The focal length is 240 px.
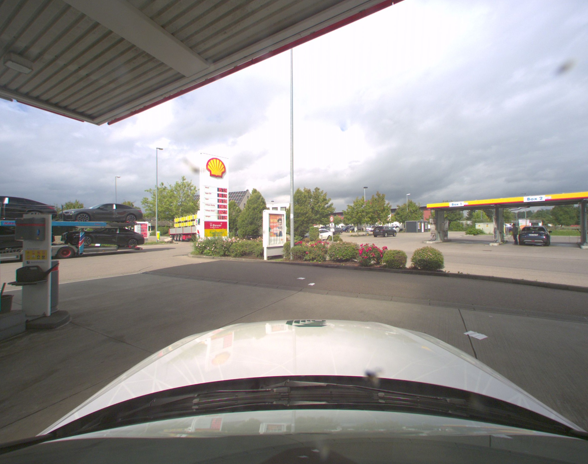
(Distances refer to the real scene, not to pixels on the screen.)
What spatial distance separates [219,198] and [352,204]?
2577 cm

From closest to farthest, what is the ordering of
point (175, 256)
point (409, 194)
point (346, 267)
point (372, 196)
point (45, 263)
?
point (45, 263), point (346, 267), point (175, 256), point (372, 196), point (409, 194)

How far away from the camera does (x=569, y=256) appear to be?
1195 cm

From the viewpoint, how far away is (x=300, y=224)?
87.3 ft

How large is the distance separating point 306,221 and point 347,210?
45.6ft

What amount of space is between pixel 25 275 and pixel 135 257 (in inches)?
538

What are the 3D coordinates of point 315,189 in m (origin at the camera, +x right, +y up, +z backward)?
(2.99, 5.67, -33.04)

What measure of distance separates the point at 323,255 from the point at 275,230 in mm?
3913

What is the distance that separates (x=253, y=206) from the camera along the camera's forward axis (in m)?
32.9

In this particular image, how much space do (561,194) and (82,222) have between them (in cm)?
3202

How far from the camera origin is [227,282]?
7687 mm

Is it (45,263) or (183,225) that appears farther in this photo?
(183,225)

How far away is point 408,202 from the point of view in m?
54.1

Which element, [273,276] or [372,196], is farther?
[372,196]

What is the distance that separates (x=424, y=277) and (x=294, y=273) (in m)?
4.25

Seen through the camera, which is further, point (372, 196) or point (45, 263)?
point (372, 196)

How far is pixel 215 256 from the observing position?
14.5 m

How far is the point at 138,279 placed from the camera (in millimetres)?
8589

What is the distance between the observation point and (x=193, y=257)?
15716mm

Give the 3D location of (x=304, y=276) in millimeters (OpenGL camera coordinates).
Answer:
(350, -1448, -8090)

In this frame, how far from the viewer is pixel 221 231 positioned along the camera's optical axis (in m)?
15.3

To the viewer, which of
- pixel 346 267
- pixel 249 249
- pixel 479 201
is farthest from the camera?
pixel 479 201

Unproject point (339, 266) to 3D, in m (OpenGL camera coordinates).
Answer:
(1.84, -1.35, -9.71)
